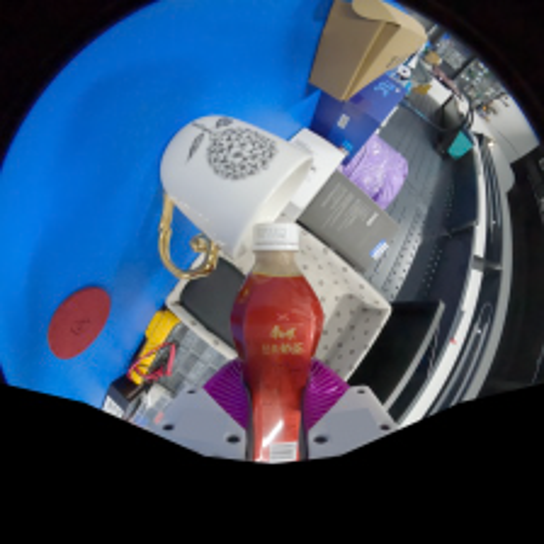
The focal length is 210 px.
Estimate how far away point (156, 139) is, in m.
0.098
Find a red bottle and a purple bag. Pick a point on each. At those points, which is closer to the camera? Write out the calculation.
Red bottle: at (275, 319), depth ≈ 9.2 cm
Purple bag: at (377, 168), depth ≈ 41.6 cm
Comparison: 9.2 < 41.6
Closer: red bottle
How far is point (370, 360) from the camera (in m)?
0.467
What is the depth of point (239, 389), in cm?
9.5
